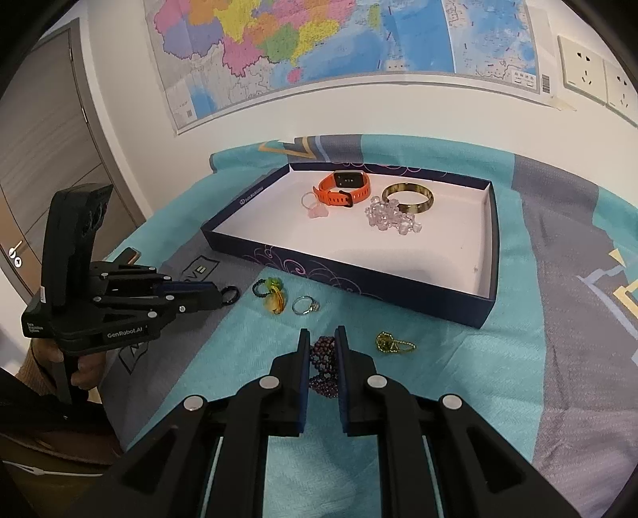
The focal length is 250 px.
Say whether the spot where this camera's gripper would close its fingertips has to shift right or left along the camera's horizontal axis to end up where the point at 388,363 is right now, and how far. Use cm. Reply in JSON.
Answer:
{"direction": "right", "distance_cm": 4.3}

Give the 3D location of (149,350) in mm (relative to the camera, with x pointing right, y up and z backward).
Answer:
(-167, -73, -189)

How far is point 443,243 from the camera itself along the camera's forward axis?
0.684 ft

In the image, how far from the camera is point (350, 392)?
0.244 feet

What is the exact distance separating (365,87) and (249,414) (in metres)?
0.438

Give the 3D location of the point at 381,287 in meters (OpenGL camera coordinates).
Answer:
(0.043, -0.008, -0.168)

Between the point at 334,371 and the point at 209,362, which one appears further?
the point at 209,362

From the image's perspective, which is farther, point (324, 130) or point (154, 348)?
point (324, 130)

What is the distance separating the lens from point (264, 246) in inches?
8.30

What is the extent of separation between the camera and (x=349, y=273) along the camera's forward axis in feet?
0.578

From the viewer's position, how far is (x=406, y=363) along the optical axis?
0.142 m

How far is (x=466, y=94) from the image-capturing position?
0.234 metres

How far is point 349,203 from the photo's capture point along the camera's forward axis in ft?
0.906

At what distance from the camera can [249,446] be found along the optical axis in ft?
0.158

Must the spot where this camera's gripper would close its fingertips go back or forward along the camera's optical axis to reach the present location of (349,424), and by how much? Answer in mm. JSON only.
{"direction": "back", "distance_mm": 66}

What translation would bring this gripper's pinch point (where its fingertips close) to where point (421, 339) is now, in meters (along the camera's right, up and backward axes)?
(0.067, -0.006, -0.022)

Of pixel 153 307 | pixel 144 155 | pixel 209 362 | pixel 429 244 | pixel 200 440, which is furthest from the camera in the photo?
pixel 144 155

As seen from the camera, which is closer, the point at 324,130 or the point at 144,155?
the point at 324,130

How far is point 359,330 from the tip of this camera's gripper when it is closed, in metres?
0.047

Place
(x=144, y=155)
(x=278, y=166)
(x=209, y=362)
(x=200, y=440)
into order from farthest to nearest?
1. (x=144, y=155)
2. (x=278, y=166)
3. (x=209, y=362)
4. (x=200, y=440)

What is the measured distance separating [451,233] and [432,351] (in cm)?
12.9

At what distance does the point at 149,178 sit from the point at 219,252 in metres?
1.072

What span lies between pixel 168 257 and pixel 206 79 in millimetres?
479

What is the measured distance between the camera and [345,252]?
0.745ft

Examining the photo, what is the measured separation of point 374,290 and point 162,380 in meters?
0.192

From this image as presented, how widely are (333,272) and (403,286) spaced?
0.055 metres

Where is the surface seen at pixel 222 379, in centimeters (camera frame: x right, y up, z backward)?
(-7.3, -7.7, -16.0)
